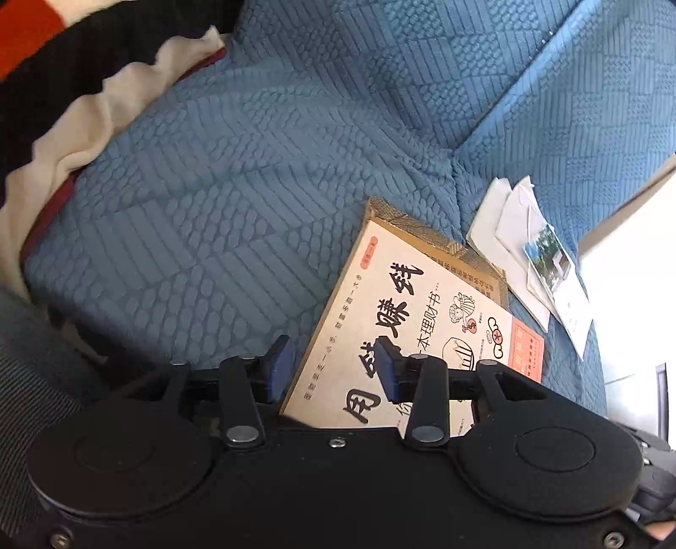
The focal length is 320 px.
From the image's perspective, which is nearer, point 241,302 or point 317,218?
point 241,302

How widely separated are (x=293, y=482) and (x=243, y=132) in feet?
0.969

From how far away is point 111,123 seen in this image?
0.197 metres

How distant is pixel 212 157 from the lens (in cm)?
24.8

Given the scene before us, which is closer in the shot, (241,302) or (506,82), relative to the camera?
(241,302)

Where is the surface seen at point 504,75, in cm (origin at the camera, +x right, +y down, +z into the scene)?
(22.4, -25.5, 32.1)

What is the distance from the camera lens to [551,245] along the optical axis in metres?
0.455

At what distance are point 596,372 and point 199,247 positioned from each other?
606mm

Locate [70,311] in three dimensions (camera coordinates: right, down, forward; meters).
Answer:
(-0.169, 0.029, 0.147)

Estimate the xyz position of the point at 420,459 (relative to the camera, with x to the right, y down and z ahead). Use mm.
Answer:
(16, 38, 52)

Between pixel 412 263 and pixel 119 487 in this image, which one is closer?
pixel 119 487

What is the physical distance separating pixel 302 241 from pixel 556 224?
21.15 inches

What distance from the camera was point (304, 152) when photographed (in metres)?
0.296

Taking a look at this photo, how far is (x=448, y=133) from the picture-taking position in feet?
1.342

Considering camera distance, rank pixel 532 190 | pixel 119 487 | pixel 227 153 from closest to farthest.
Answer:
pixel 119 487
pixel 227 153
pixel 532 190

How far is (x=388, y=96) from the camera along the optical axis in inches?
15.42

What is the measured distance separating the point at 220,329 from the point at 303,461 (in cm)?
15.5

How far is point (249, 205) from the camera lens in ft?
0.801

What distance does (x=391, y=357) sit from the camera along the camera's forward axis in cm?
11.1

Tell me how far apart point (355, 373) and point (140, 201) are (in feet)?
0.639

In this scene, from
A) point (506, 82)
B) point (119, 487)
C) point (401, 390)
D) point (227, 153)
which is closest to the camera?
point (119, 487)

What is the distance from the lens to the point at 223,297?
0.663 ft

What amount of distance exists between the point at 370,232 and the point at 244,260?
3.74 inches
